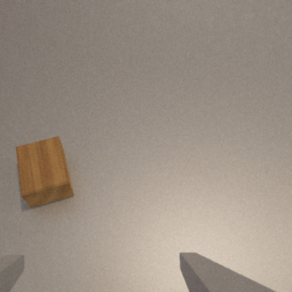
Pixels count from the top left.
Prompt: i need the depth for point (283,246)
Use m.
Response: 0.214

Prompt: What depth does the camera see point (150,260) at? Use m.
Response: 0.202

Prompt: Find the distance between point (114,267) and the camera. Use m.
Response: 0.198

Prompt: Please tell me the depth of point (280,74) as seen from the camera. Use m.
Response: 0.316

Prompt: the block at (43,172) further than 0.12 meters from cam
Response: yes

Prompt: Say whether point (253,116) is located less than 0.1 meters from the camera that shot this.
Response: no

